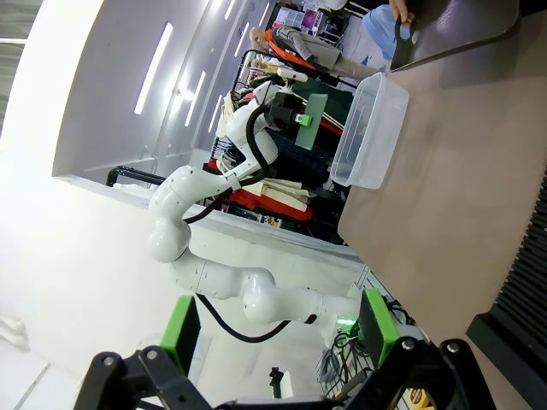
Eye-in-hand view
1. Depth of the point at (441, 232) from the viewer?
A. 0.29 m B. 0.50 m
B
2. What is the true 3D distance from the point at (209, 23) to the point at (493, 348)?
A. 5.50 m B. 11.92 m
A
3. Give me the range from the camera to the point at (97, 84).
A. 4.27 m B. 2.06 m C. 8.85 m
B
